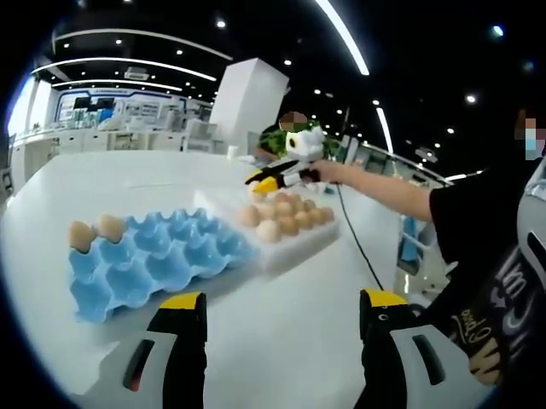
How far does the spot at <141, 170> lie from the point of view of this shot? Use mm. about 476 mm
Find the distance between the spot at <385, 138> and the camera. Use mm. about 4800 mm
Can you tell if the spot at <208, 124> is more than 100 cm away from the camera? yep
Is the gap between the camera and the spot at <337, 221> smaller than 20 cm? nope
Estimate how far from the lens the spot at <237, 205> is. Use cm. about 36.1 cm
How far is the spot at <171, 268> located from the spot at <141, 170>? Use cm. about 51.1 cm
